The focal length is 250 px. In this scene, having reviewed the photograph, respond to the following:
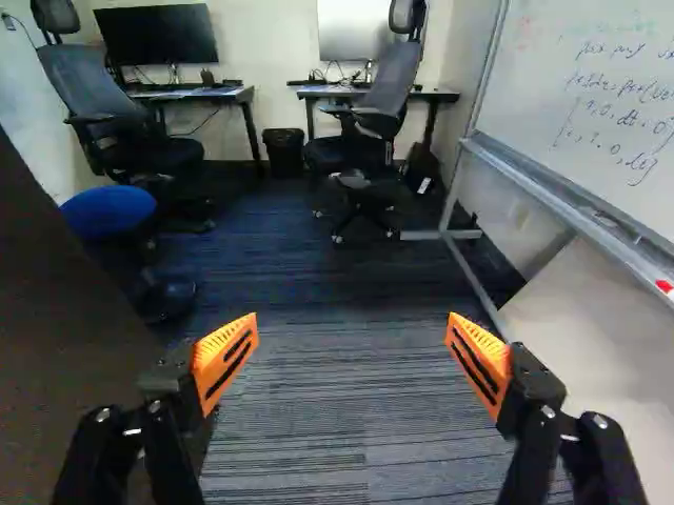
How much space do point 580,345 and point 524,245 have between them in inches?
23.18

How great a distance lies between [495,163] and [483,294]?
0.612m

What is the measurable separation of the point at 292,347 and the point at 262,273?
529 mm

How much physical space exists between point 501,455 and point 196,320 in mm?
1331

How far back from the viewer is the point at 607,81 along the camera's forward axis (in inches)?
23.38

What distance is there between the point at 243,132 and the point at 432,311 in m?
2.394

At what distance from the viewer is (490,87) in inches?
41.58

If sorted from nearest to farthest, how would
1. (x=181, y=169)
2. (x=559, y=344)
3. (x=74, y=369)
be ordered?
(x=74, y=369) < (x=559, y=344) < (x=181, y=169)

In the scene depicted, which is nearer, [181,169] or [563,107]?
[563,107]

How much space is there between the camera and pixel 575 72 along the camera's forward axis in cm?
67.5

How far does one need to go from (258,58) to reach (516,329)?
2655mm

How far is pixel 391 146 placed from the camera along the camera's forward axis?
4.439 feet

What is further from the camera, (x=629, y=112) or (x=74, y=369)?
(x=629, y=112)

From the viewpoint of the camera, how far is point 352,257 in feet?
5.122

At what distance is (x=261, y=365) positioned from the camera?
40.59 inches

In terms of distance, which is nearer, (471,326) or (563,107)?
(471,326)

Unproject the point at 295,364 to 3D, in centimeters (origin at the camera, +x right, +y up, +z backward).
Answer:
(-21.2, -42.4, -103.7)

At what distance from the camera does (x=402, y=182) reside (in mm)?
2447

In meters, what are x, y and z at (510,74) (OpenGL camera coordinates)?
(0.621, 0.714, -0.935)

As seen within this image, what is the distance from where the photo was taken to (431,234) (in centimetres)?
165.0

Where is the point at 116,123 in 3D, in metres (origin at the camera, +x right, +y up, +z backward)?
(-1.364, 0.822, -1.455)

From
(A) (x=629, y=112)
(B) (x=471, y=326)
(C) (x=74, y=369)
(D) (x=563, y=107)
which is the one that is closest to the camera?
(B) (x=471, y=326)

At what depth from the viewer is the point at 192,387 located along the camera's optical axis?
115 millimetres
